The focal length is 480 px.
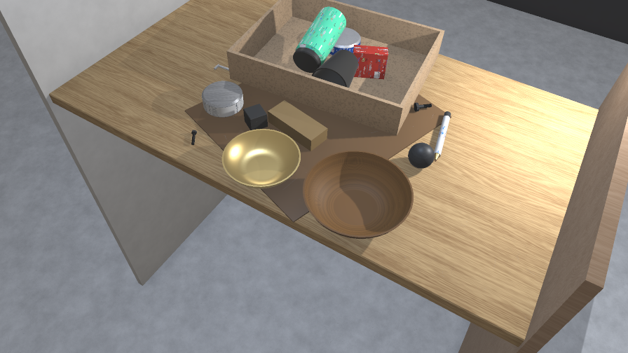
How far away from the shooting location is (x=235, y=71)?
3.511 feet

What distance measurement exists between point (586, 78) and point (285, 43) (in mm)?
2045

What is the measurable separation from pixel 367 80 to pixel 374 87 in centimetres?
2.8

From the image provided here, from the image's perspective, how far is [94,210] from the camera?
75.33 inches

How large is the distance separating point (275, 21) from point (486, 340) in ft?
2.96

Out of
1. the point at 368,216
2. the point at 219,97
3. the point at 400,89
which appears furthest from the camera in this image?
the point at 400,89

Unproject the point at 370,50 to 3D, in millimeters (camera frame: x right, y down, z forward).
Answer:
(124, -279, 1063)

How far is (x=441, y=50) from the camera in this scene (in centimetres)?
267.3

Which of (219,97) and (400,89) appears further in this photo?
(400,89)

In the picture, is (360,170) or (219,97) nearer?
(360,170)

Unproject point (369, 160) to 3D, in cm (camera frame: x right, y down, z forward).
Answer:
(10.2, -2.9, 89.4)

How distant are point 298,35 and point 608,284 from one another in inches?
57.17

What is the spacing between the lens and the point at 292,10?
1.25 m

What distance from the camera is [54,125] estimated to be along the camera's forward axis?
2214 millimetres

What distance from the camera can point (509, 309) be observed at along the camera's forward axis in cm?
75.3

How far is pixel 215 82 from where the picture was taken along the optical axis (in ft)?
3.38

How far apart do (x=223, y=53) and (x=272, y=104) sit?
0.22m

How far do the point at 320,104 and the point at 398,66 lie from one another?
0.24m

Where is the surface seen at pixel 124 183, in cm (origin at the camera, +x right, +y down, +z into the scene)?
(-54.8, 2.1, 139.4)

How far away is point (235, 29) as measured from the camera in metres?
1.23

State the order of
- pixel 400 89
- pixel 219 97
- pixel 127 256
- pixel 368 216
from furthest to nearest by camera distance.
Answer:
1. pixel 127 256
2. pixel 400 89
3. pixel 219 97
4. pixel 368 216

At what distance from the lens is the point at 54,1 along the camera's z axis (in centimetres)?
97.3

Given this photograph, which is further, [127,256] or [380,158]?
[127,256]
